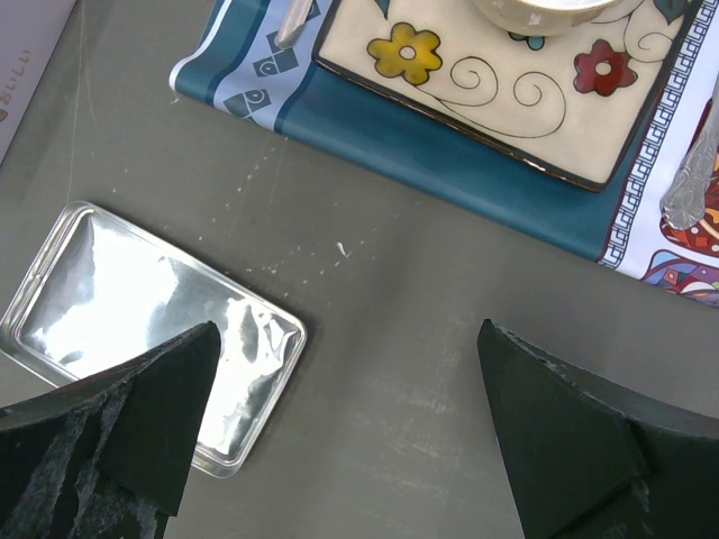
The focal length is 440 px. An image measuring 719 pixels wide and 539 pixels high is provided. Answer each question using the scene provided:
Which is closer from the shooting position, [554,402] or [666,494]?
[666,494]

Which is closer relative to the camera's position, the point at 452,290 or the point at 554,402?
the point at 554,402

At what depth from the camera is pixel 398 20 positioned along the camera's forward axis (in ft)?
0.97

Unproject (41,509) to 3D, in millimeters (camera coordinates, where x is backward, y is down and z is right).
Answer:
(-65, 35, -48)

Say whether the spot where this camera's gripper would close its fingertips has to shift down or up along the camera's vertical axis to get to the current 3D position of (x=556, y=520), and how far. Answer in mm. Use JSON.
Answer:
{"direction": "down", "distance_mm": 34}

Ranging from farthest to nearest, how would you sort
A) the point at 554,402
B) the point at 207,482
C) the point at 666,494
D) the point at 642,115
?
the point at 207,482, the point at 642,115, the point at 554,402, the point at 666,494

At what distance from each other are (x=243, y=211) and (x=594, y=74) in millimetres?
253

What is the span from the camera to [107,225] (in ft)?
1.01

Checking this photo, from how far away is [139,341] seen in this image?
304 mm

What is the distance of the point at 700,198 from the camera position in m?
0.29

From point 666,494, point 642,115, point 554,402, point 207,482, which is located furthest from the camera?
point 207,482

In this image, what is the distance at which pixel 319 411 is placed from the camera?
29.9 centimetres

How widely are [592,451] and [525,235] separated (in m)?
0.23

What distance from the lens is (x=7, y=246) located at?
0.31 meters

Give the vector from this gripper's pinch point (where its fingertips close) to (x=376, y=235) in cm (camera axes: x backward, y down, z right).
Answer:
(-15.3, -4.6, 1.6)

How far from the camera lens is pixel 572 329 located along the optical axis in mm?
293

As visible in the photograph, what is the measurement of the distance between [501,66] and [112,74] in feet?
0.90

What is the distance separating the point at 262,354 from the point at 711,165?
326 millimetres

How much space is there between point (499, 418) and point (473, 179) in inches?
7.76

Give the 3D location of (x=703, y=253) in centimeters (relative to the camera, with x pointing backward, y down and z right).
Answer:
(-28.3, -1.3, 22.4)

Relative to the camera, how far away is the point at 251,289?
30.5cm

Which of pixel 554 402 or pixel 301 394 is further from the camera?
pixel 301 394

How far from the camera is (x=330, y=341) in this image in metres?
0.30

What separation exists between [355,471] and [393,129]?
0.762 ft

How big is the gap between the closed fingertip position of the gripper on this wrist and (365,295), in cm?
15.2

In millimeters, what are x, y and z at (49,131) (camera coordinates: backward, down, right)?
(-317, -103, -225)

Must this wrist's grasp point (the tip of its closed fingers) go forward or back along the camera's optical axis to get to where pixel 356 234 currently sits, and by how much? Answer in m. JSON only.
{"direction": "forward", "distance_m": 0.154}
